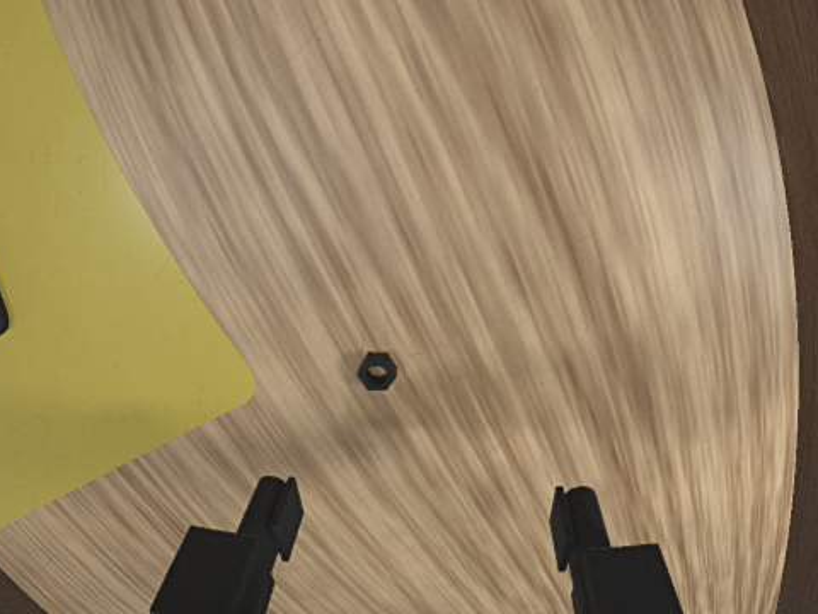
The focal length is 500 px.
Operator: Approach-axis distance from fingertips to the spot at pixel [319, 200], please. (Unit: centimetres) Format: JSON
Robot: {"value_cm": 4.7}
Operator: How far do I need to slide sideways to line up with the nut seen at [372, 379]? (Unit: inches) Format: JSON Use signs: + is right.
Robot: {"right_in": -0.8}
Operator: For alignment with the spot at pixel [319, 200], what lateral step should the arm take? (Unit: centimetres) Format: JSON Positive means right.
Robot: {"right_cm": -3.4}
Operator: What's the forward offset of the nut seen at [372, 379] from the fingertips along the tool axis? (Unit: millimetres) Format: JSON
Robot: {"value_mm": 44}
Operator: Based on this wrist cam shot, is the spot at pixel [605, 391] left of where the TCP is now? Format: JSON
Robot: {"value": false}
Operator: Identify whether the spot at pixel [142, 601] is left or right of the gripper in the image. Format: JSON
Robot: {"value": "left"}
